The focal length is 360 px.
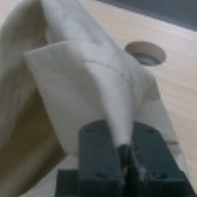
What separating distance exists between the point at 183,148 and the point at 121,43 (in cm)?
16.7

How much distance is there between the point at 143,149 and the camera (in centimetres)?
9.0

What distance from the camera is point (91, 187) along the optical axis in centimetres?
7.5

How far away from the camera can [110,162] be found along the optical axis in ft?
0.270

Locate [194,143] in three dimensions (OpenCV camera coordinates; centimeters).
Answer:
(9.0, 4.2, 33.9)

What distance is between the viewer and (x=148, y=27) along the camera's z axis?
0.483 metres

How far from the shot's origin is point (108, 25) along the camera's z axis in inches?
18.60

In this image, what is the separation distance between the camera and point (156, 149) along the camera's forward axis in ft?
0.297

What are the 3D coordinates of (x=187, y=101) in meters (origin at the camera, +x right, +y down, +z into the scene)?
(0.093, 0.004, 0.381)

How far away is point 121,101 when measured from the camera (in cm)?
11.2

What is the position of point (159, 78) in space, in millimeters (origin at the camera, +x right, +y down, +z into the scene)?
(67, -21, 404)

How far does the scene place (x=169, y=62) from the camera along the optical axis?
1.409ft

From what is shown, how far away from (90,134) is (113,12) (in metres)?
0.423

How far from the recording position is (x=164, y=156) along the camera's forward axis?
86 mm
